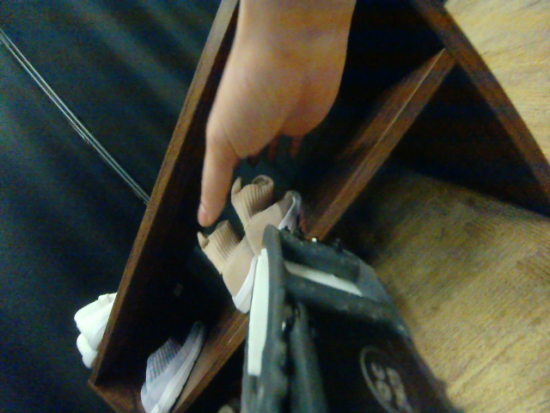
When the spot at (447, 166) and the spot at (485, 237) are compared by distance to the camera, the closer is the spot at (485, 237).
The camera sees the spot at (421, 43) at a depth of 0.149 m.
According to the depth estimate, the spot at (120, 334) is 0.303 m from the camera.
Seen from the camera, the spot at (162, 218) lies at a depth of 0.244 m.
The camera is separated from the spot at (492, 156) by 0.170 m.
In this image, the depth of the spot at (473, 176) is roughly 0.215 m.
